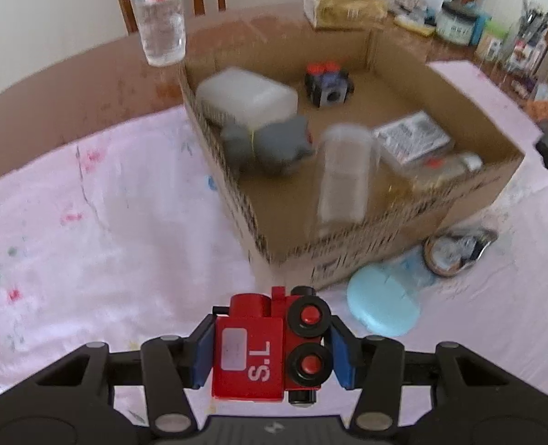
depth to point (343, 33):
36 centimeters
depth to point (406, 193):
25 centimeters
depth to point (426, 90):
33 centimeters
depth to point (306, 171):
30 centimeters
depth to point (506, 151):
26 centimeters
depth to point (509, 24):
89 centimeters
